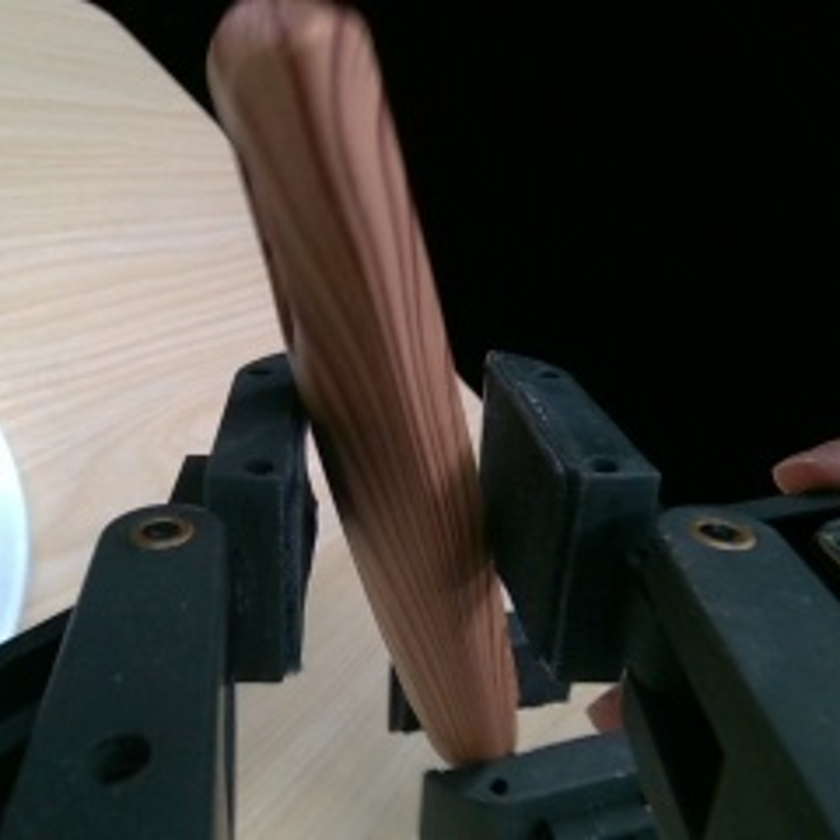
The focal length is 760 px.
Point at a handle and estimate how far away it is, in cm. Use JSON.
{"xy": [376, 390], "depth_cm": 9.1}
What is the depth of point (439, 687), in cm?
11.9
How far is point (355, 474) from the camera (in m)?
0.097
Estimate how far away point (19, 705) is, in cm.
6.8
